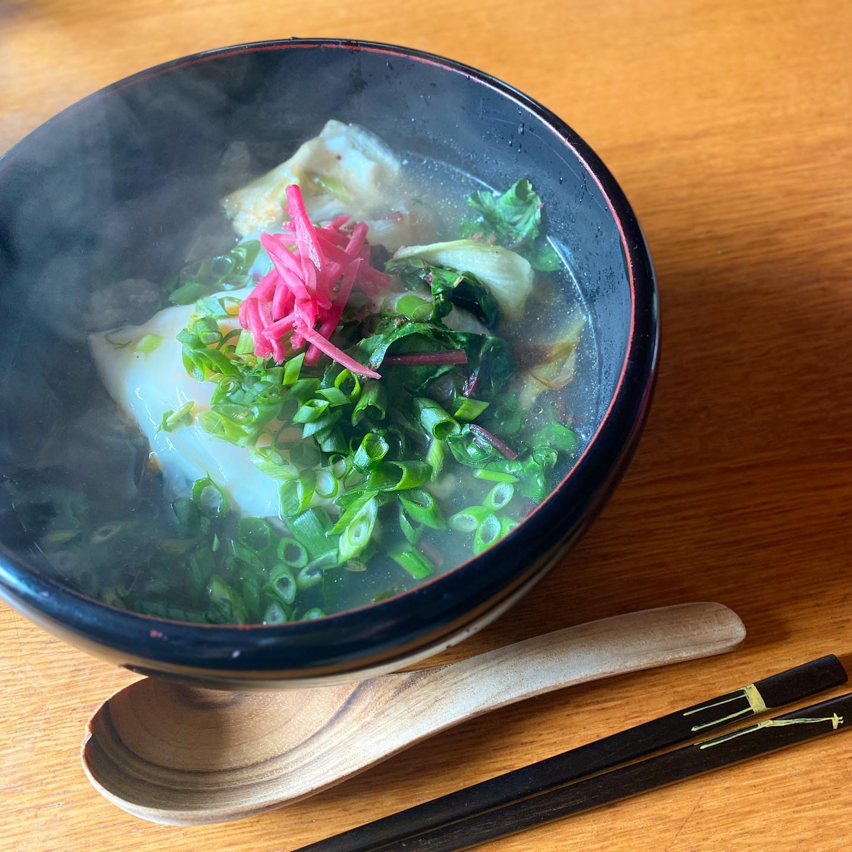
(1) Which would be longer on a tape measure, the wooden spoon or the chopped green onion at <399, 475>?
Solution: wooden spoon
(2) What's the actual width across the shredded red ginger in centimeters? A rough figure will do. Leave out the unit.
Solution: 3
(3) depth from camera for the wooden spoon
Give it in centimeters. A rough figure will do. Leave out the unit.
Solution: 30
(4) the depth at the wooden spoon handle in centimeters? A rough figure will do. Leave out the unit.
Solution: 30
